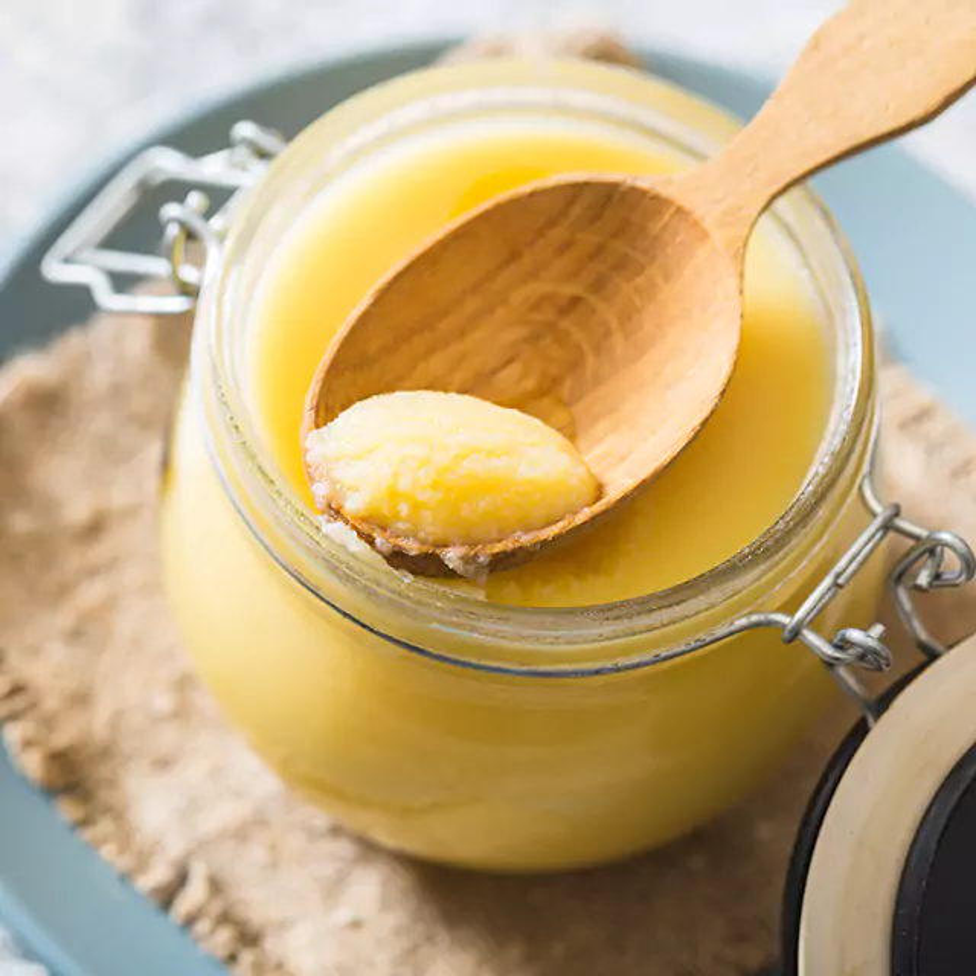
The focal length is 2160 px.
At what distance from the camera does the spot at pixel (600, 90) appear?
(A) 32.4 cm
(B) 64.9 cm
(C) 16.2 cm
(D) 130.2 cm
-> A
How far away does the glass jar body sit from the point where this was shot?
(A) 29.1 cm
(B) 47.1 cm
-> A
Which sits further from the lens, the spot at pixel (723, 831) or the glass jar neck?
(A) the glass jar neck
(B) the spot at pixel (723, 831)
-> B
